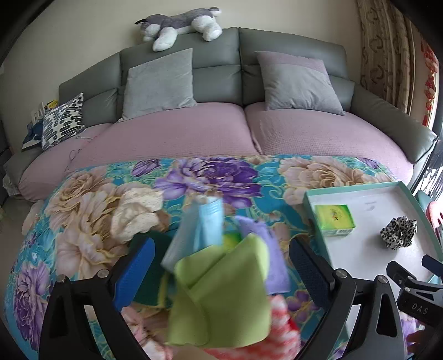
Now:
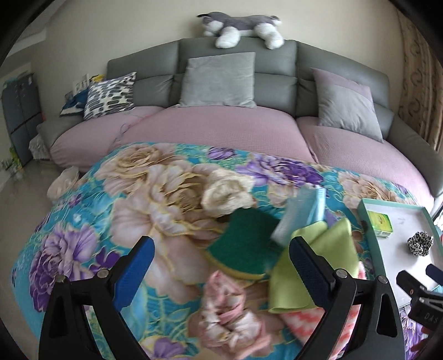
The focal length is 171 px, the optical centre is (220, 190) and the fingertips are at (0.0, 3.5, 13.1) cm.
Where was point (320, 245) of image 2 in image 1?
[216, 275]
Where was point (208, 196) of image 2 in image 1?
[116, 222]
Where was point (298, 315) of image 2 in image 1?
[202, 350]
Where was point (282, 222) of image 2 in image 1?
[171, 247]
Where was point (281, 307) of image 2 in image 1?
[175, 343]
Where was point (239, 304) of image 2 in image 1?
[135, 334]
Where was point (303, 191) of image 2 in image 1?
[190, 208]
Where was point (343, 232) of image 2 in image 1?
[248, 256]
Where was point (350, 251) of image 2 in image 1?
[257, 280]
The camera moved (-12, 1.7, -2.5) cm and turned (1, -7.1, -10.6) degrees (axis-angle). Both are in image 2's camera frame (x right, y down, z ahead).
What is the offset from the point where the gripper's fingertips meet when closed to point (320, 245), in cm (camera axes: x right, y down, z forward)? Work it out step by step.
In image 1: (216, 275)
Lens distortion: too large to triangulate
Depth ≈ 17.0 cm
Right of the camera ≈ 11.8 cm
Down from the camera ≈ 6.5 cm
From the fingertips = (right, down, depth) − fingertips = (11.8, 6.5, 17.0) − (0.0, 3.5, 13.1) = (11.8, 3.0, 3.9) cm
If I closed now, would that point be between the fingertips? no
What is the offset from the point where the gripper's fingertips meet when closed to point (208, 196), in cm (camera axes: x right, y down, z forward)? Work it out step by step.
In image 1: (116, 222)
Lens distortion: too large to triangulate
Depth ≈ 26.4 cm
Right of the camera = (x − centre x) × depth ÷ focal length = (208 − 220) × 26.4 ÷ 171 = -1.9 cm
Down from the camera = (y − centre y) × depth ÷ focal length = (196 − 190) × 26.4 ÷ 171 = 0.9 cm
From the fingertips = (right, down, depth) − fingertips = (-1.9, 0.9, 26.4) − (0.0, 3.5, 13.1) = (-1.9, -2.6, 13.3) cm
If I closed now, would that point be between the fingertips? no
